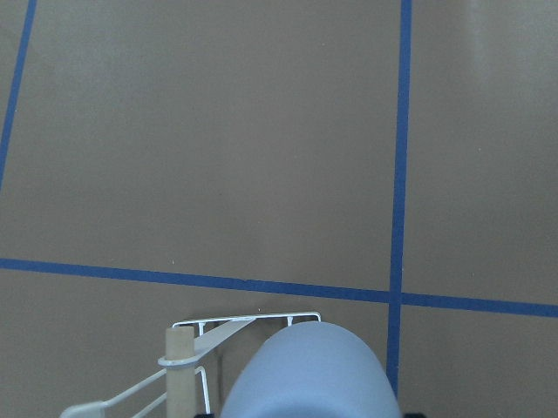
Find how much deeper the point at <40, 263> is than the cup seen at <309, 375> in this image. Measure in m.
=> 0.264
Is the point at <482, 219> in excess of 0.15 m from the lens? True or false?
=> true
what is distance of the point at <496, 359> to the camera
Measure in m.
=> 0.330
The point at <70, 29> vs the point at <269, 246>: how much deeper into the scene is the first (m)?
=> 0.064
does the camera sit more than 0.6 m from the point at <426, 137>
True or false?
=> false
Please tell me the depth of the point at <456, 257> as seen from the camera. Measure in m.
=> 0.346
